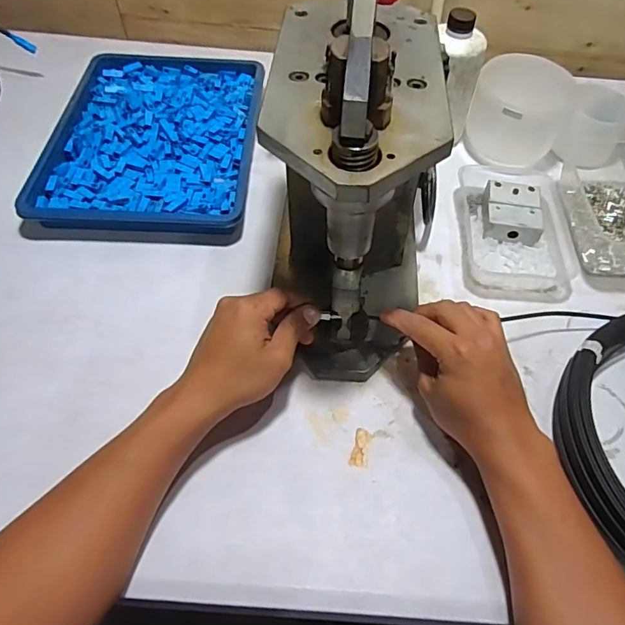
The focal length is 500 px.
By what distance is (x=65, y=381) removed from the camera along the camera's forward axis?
475 millimetres

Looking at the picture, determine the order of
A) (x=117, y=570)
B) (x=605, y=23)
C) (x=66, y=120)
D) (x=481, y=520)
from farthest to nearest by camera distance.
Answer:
(x=605, y=23), (x=66, y=120), (x=481, y=520), (x=117, y=570)

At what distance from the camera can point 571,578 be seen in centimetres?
32.2

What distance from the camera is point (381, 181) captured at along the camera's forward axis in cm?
31.1

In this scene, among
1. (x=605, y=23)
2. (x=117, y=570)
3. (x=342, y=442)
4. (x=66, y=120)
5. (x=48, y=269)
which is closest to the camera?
(x=117, y=570)

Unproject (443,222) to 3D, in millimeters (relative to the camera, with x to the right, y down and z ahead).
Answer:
(160, -110, 586)

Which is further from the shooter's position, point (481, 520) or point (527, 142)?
point (527, 142)

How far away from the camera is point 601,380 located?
1.533 ft

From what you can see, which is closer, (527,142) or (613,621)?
(613,621)

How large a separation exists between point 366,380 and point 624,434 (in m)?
0.238

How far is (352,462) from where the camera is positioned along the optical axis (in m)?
0.427

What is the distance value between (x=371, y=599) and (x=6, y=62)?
81.4cm

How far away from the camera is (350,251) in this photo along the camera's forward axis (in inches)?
14.97

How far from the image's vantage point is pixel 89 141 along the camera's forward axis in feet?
2.062

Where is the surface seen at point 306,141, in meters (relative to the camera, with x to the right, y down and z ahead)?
(-0.003, -0.113, 0.325)

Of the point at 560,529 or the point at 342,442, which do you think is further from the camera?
the point at 342,442

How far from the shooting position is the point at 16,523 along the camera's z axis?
35.6 centimetres

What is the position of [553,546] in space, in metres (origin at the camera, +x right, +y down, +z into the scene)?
(0.165, 0.158, 0.332)

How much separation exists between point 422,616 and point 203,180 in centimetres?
49.0

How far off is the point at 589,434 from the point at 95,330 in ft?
1.498

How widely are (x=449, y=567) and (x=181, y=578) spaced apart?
7.70 inches

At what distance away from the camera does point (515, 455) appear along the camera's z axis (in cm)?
36.1

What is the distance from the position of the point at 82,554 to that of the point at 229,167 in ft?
1.411
